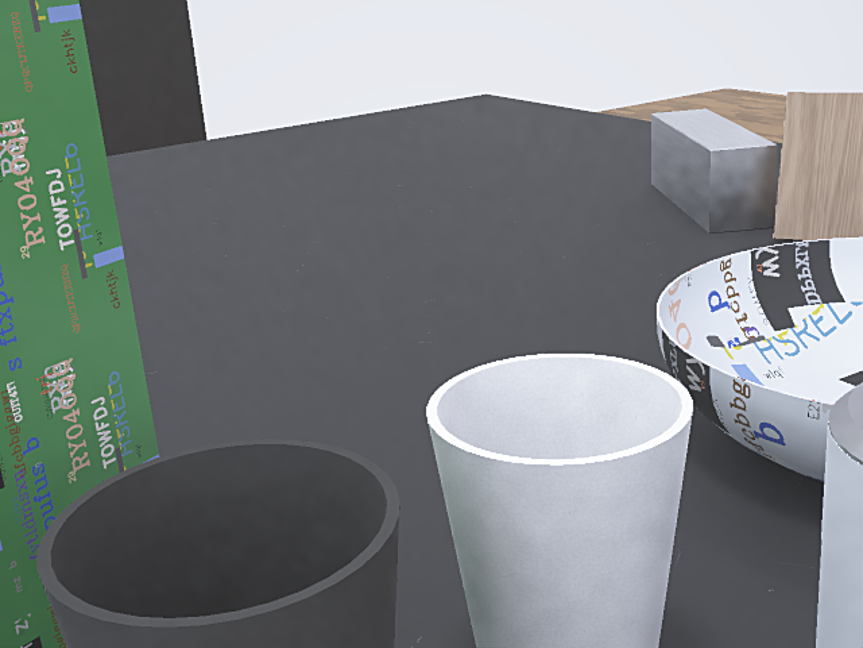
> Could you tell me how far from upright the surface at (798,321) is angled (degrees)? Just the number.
46
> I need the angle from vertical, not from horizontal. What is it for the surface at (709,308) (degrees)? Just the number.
25
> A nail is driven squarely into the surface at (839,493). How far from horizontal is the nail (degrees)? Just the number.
0
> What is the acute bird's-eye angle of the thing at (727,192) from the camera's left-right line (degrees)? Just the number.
86
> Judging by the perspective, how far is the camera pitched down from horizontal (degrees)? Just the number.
20
